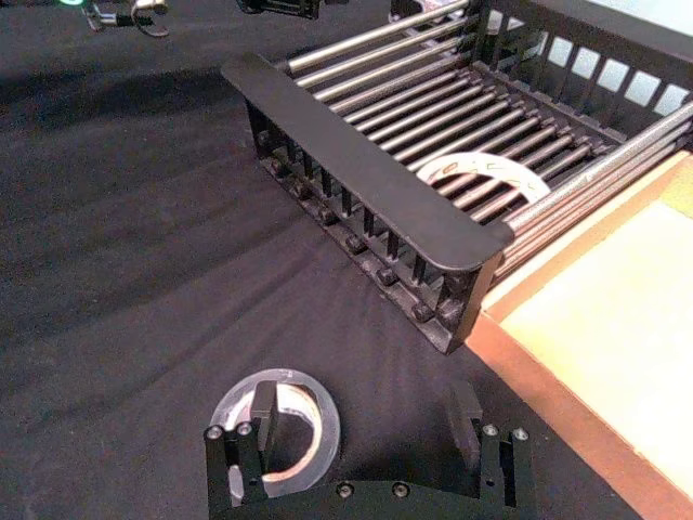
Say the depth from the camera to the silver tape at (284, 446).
About 20.6 centimeters.

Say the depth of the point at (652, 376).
About 22.3 centimeters.

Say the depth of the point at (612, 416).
About 21.1 centimeters.

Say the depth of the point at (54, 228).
About 30.9 centimeters.

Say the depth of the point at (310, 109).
About 23.8 centimeters.

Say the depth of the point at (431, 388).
About 22.5 centimeters.

